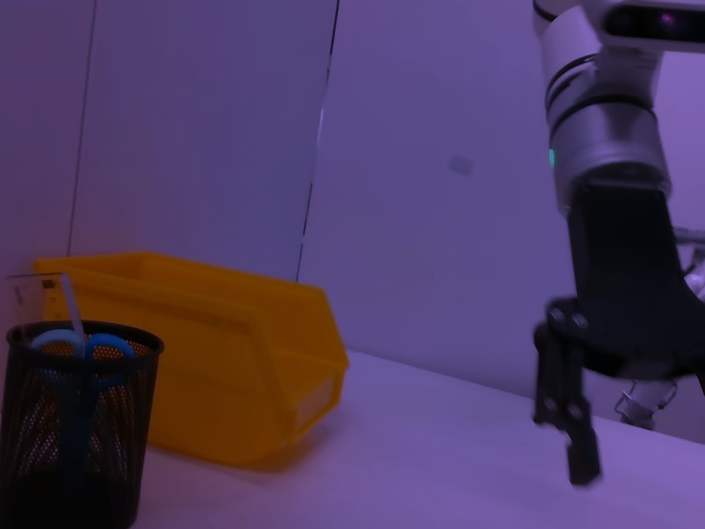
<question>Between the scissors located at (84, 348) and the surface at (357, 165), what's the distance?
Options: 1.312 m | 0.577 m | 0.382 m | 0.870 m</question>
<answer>0.577 m</answer>
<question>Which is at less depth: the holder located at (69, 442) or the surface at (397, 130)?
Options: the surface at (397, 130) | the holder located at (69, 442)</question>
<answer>the holder located at (69, 442)</answer>
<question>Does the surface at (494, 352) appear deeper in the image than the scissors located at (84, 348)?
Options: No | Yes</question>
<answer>Yes</answer>
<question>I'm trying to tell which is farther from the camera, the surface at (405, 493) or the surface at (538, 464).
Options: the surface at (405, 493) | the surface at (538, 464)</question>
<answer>the surface at (538, 464)</answer>
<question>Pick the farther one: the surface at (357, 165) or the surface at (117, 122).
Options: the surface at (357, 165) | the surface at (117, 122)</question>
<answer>the surface at (357, 165)</answer>
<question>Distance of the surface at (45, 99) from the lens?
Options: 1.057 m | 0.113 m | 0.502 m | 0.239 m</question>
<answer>0.502 m</answer>
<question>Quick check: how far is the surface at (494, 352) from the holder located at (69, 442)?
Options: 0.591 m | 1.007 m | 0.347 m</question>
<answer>0.591 m</answer>
